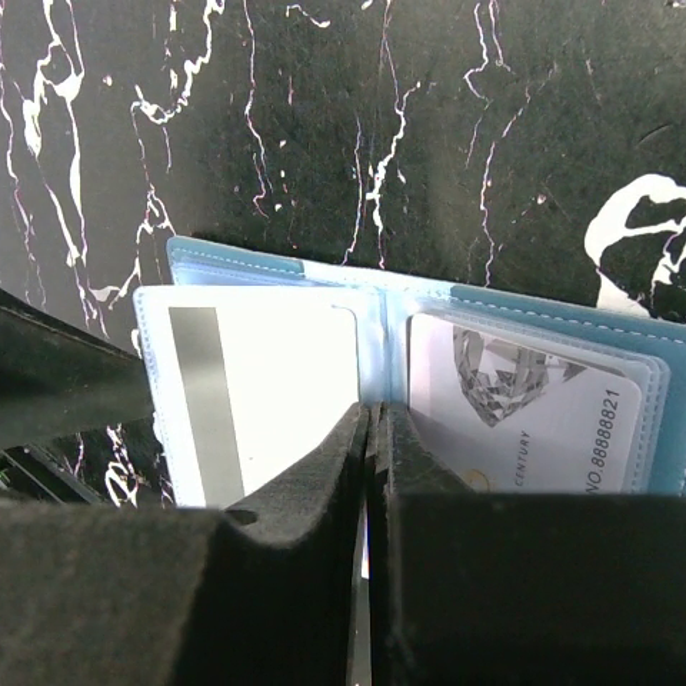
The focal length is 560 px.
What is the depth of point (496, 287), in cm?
12.3
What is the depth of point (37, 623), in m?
0.03
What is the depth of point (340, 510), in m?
0.09
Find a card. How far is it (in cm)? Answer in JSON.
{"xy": [520, 418], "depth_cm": 11.9}
